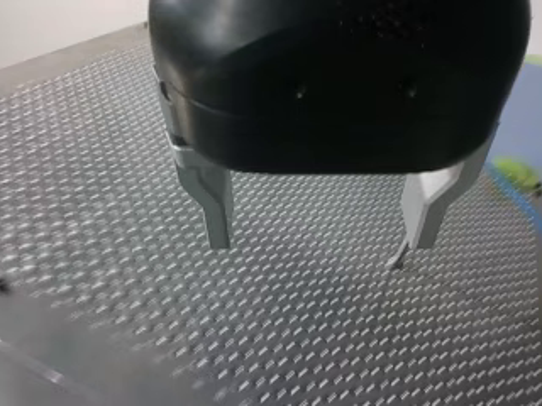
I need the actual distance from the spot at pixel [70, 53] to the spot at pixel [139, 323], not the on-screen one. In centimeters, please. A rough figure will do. Roughly 54cm.
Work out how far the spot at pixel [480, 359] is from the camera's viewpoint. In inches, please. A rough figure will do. Roughly 20in.
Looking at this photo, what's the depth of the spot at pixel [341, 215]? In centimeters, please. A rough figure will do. Roughly 65cm.
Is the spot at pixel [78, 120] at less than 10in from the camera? Nope.
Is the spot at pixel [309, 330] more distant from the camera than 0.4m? Yep.
